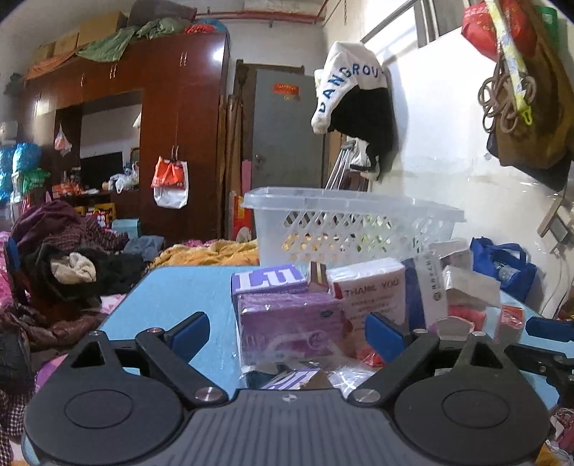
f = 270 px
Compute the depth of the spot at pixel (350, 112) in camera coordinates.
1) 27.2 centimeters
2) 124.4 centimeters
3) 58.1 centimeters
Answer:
2) 124.4 centimeters
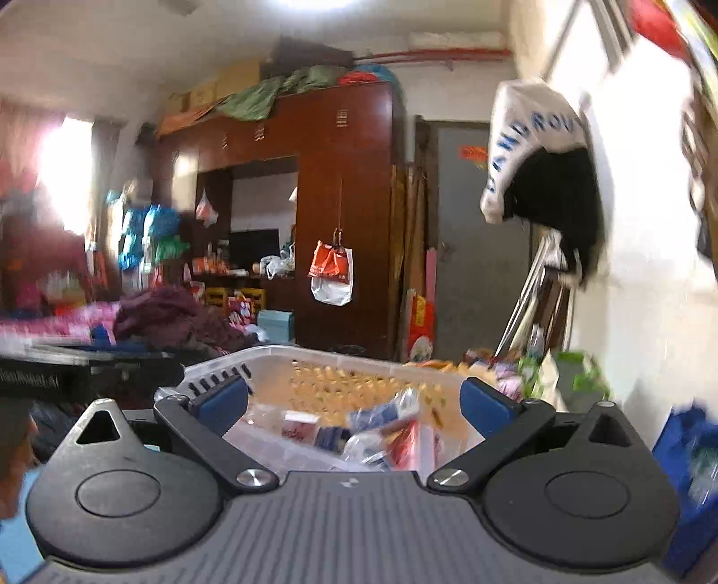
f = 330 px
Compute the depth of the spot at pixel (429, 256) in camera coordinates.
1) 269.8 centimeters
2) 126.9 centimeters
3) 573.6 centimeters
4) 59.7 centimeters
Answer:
1) 269.8 centimeters
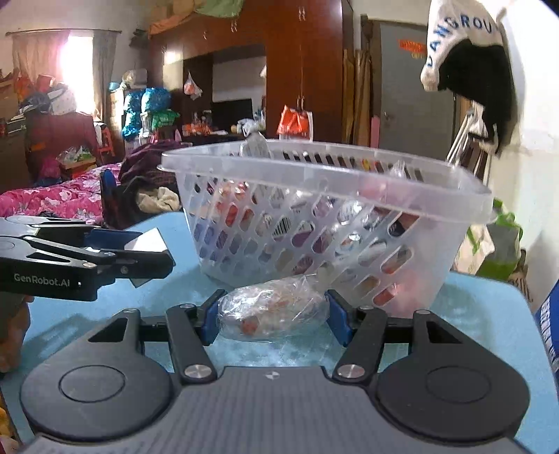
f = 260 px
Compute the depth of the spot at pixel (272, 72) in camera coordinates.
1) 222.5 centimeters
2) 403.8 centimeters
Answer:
1) 222.5 centimeters
